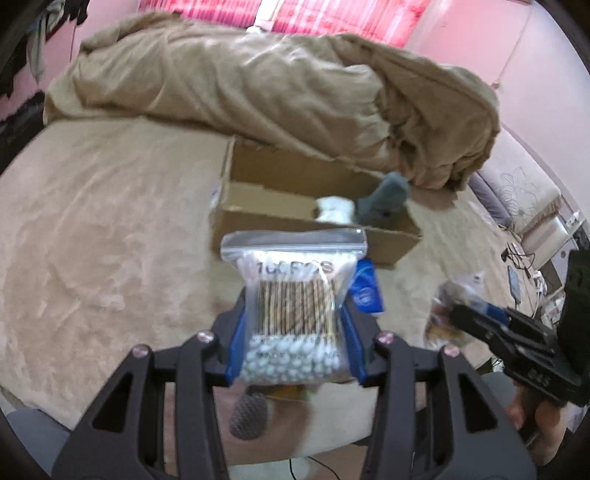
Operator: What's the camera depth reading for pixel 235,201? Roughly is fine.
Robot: 27 centimetres
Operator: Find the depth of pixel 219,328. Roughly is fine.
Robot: 8 centimetres
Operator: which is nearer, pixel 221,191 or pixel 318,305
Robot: pixel 318,305
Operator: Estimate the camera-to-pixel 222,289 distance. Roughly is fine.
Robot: 20 centimetres
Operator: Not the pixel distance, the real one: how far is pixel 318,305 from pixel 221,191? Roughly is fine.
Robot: 15 centimetres
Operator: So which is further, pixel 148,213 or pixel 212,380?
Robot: pixel 148,213
